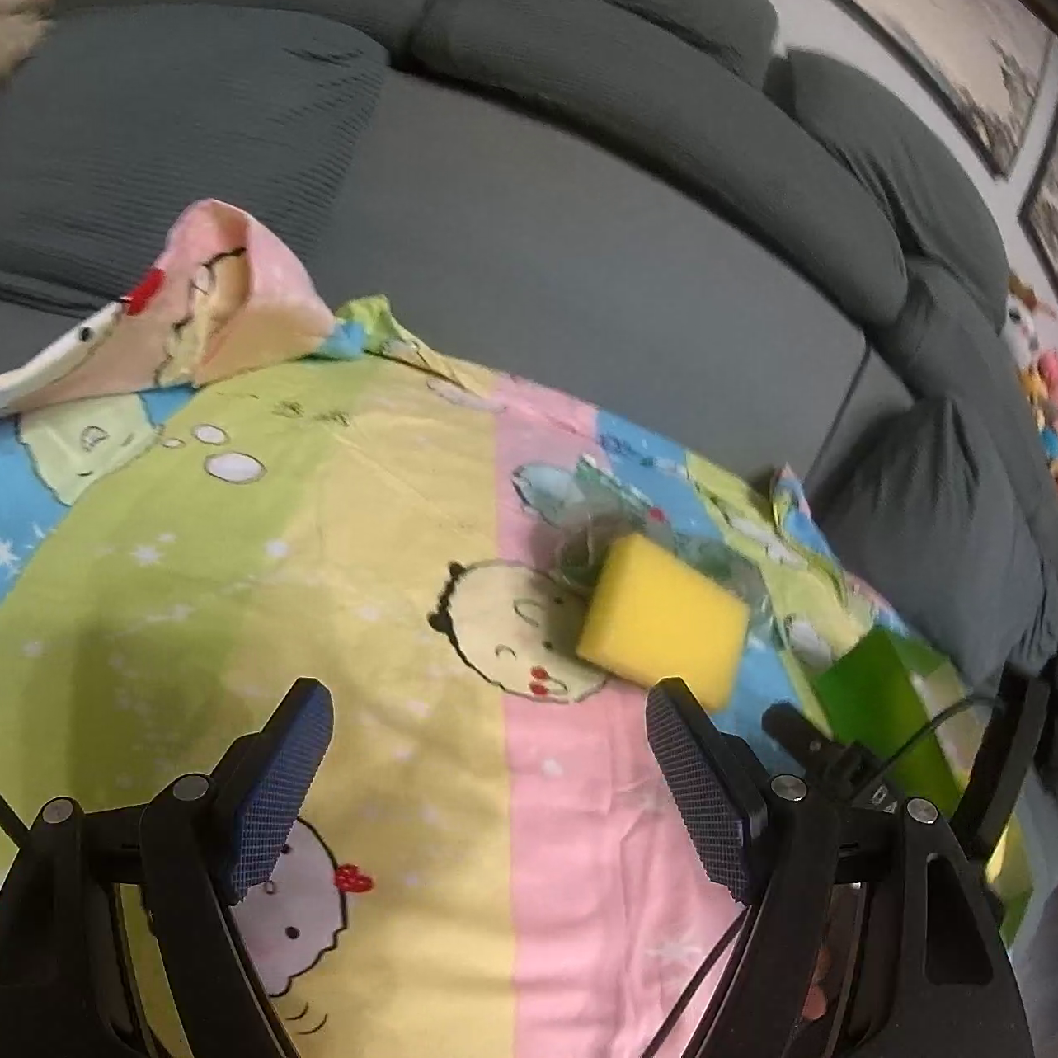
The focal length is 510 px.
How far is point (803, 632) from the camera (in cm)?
39.1
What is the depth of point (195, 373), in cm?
32.2
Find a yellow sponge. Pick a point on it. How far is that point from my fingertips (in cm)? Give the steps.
Where the fingertips would meet: at (490, 682), depth ≈ 13.1 cm
Yellow sponge: at (659, 620), depth ≈ 23.3 cm
Forward = object depth − fingertip depth = 23.3 − 13.1 = 10.2 cm
Right of the fingertips ≈ 8.0 cm
Down from the fingertips ≈ -0.1 cm
Straight-line distance = √(forward² + right² + down²) = √(10.2² + 8.0² + (-0.1)²) = 13.0 cm
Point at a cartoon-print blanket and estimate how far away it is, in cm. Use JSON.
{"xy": [105, 549], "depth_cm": 18.9}
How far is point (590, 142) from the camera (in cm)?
43.2
